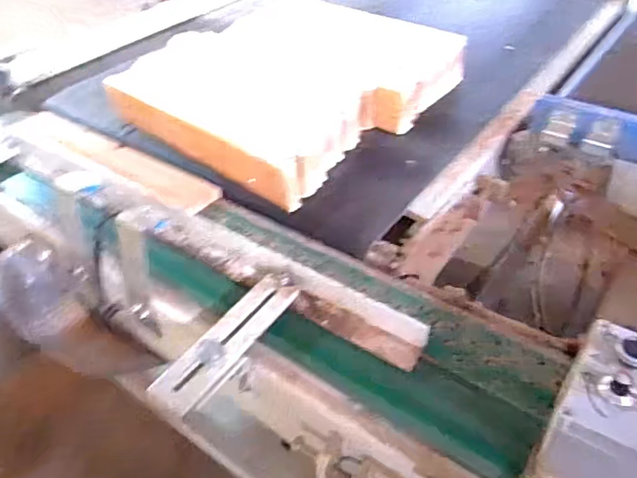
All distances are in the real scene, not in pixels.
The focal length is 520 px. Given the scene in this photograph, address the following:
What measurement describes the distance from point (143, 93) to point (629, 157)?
83.5 cm

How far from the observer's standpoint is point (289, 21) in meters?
1.137

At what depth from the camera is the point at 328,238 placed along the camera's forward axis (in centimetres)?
74.1

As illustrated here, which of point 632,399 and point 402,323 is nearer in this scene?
point 632,399

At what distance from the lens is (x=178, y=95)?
0.961m

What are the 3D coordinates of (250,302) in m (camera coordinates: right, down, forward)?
(-0.082, 0.077, 0.629)

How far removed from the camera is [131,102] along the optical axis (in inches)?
37.81

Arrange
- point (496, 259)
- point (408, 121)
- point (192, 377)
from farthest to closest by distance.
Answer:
point (496, 259) > point (408, 121) > point (192, 377)

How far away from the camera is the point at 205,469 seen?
131.3cm

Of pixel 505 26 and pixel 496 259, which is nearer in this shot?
pixel 505 26

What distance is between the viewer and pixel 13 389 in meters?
1.447

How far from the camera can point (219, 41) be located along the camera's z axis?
3.551 feet

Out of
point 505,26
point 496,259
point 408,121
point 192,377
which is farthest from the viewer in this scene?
point 496,259

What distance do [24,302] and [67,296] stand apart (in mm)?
62

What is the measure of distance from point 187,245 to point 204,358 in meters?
0.207

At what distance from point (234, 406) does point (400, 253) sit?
25.43 inches

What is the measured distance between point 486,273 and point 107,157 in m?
1.309

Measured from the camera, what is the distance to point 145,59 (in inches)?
40.65

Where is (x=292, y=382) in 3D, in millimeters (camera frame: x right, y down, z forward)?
(-29, 162, 586)

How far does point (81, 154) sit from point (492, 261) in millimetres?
1342

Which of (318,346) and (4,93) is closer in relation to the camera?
(318,346)

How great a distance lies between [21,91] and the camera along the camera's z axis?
3.734 ft

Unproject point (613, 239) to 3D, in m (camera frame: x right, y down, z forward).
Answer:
(0.527, 0.001, 0.941)
